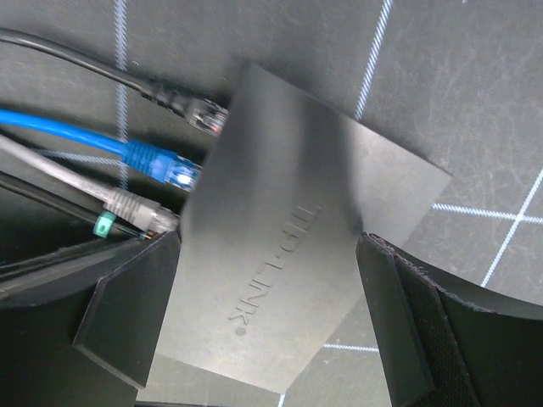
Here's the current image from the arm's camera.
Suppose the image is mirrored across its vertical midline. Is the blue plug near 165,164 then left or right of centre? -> right
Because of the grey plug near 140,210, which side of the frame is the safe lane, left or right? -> right
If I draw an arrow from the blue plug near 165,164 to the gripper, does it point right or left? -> right
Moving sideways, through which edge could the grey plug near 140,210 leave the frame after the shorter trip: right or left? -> left
